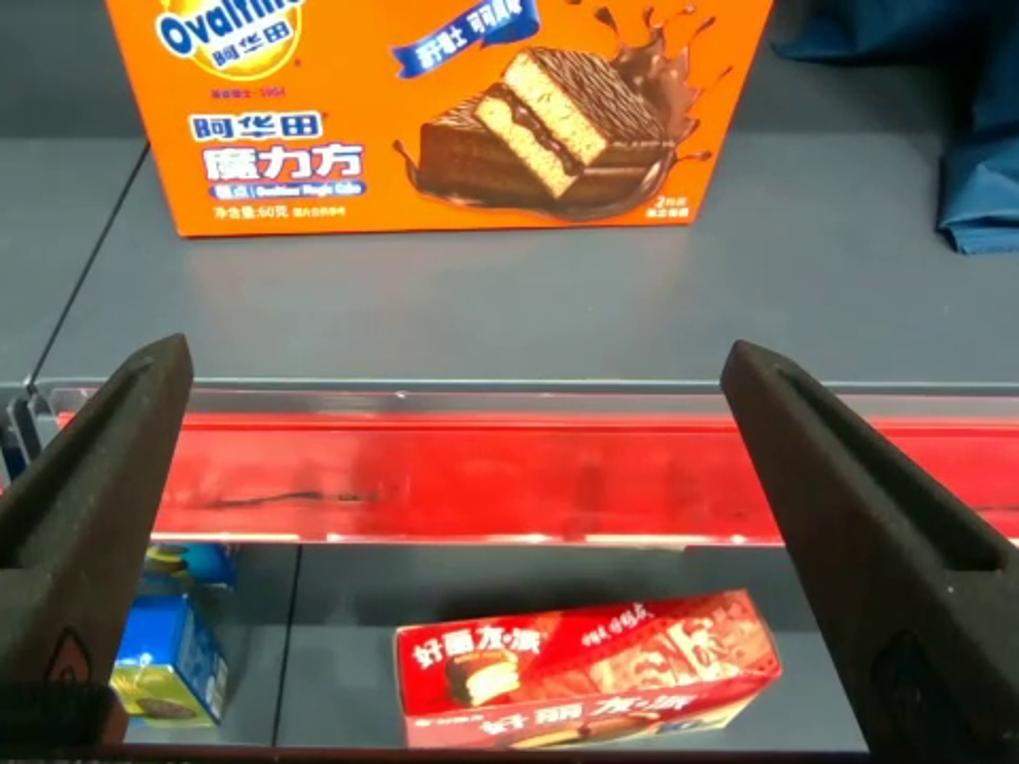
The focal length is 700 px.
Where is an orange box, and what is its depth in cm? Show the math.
Position in the image: (438, 107)
Opposite edges: (143, 118), (731, 118)
Size in the image = 731 - 143 = 588 px
Actual size ≈ 18.8 cm
Distance from the camera = focal length * actual size / size in the image = 700 * 18.8 / 588 = 22.4 cm
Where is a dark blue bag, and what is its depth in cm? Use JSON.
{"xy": [1011, 107], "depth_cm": 25.2}
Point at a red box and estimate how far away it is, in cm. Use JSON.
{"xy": [586, 669], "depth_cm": 46.1}
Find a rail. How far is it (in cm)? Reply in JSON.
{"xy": [438, 444], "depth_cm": 20.1}
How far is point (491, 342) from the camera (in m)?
0.22
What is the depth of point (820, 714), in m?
0.54
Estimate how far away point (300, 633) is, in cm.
58.3
